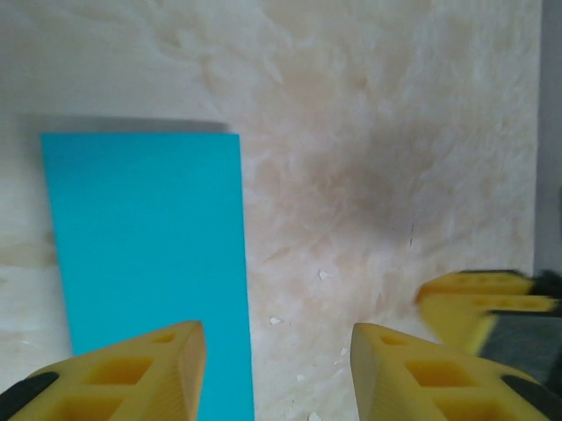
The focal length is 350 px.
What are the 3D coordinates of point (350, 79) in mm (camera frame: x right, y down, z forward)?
(58, -103, 265)

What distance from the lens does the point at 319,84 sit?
24.6 centimetres

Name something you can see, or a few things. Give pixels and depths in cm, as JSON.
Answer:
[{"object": "paper", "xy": [145, 254], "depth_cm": 17.7}]

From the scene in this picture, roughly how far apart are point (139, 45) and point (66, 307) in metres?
0.13

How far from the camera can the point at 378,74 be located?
0.927ft

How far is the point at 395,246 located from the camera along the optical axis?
315 mm

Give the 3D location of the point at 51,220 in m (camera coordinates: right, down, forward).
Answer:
(-0.103, 0.003, 0.158)

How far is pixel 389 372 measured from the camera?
66 mm

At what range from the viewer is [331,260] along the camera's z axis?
268 millimetres

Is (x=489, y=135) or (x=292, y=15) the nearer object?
(x=292, y=15)

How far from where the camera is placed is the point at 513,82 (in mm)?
439

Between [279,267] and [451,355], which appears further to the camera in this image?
[279,267]

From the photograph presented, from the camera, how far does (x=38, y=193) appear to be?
0.506 ft

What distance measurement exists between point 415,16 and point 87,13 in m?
0.27

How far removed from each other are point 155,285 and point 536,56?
22.83 inches

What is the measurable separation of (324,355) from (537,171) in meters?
0.48

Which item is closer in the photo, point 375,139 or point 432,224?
point 375,139

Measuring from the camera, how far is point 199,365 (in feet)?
0.29
